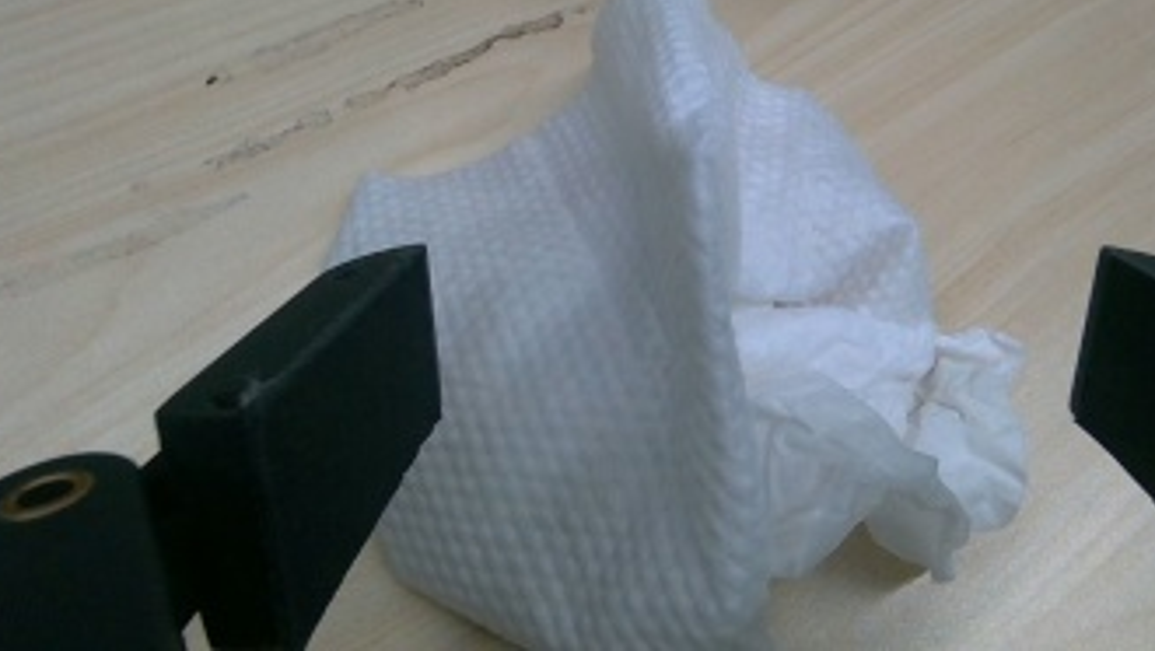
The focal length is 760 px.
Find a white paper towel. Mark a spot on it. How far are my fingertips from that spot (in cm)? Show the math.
Where the fingertips would meet: pixel (754, 282), depth ≈ 11.4 cm
White paper towel: pixel (719, 397), depth ≈ 10.7 cm
Ahead = object depth - fingertip depth = 10.7 - 11.4 = -0.7 cm
Right of the fingertips ≈ -0.5 cm
Down from the fingertips ≈ 1.6 cm
Total distance = √(ahead² + right² + down²) = √((-0.7)² + (-0.5)² + 1.6²) = 1.8 cm
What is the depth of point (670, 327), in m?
0.12
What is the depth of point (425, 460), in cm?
13.0
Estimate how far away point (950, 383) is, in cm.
16.0
